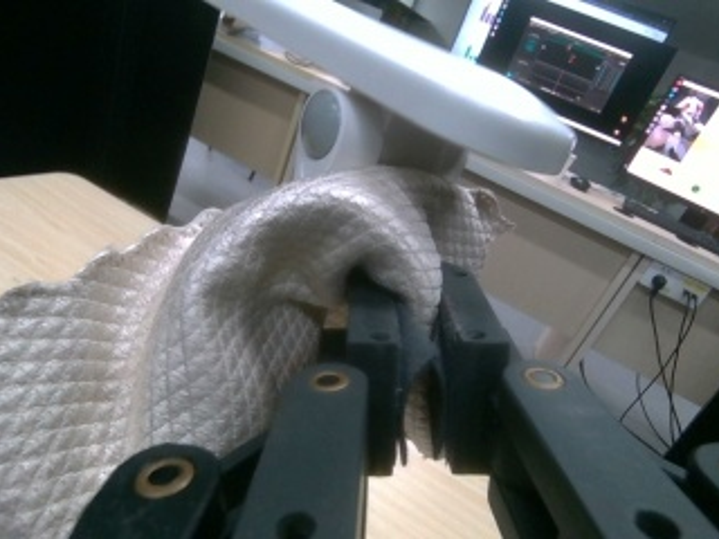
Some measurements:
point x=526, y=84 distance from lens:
71.8 inches.
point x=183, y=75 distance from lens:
52.7 inches.
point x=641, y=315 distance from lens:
59.3 inches.
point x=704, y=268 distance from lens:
54.1 inches.
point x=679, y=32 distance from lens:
161.1 inches.
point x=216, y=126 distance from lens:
74.1 inches.
